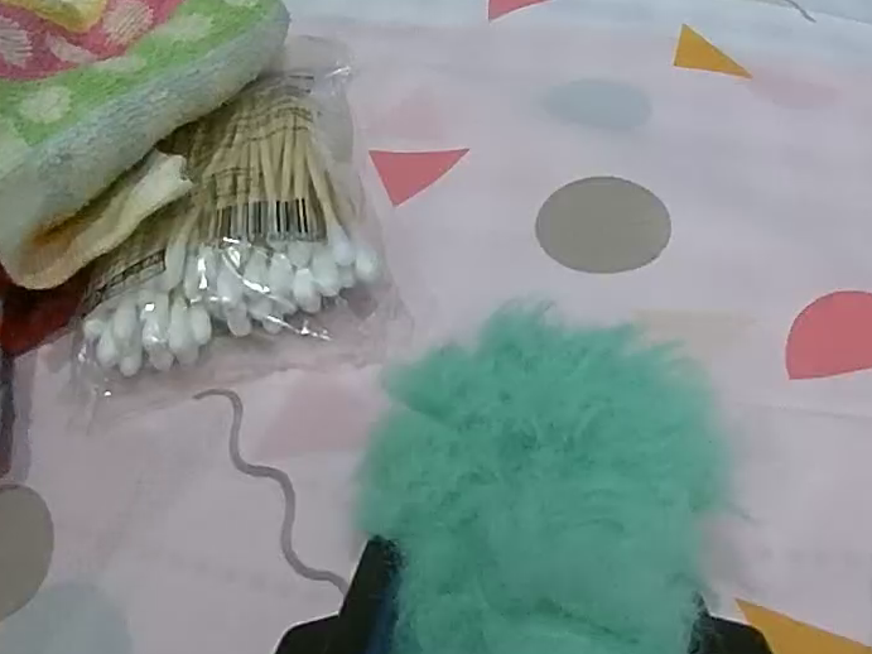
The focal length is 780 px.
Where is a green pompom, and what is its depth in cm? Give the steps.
Position in the image: (543, 490)
Edge pixels: (393, 586), (695, 627)
Size in the image = √((695 - 393)² + (627 - 586)²) = 305 px
True size ≈ 4.0 cm
Distance from the camera = focal length × true size / size in the image = 780 × 4.0 / 305 = 10.2 cm
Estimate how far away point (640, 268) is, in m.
0.171
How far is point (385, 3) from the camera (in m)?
0.259
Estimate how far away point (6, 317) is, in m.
0.152
